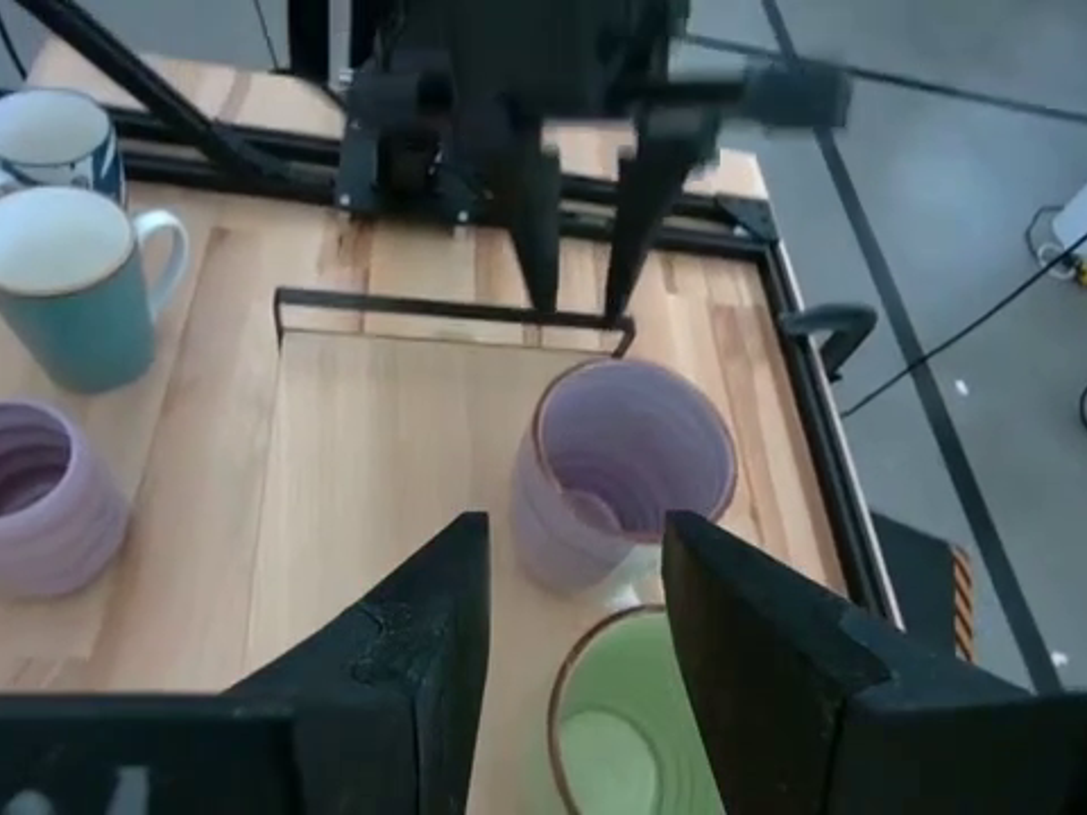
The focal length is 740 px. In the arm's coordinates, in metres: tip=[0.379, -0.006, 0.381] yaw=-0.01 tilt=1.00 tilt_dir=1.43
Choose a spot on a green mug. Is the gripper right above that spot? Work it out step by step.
Green mug: pixel (626, 725)
Going straight down, the gripper lands: below the picture
Error right in the picture ≈ 0.088 m
Error up in the picture ≈ 0.032 m
Picture right, in the arm's axes = (cos(yaw), sin(yaw)) = (cos(-0.01), sin(-0.01)) = (1.000, -0.010)
Picture up, in the arm's axes = (-sin(yaw), cos(yaw)) = (0.010, 1.000)
Move = error right × picture right + error up × picture up = 0.088 × (1.000, -0.010) + 0.032 × (0.010, 1.000) = (0.088, 0.031) m
Target = tip + move = (0.379, -0.006) + (0.088, 0.031) = (0.467, 0.025) m
Distance to move = √(0.088² + 0.031²) = 0.093 m
Lined up (within 0.02 m)? 0.093 ≥ 0.02, so no
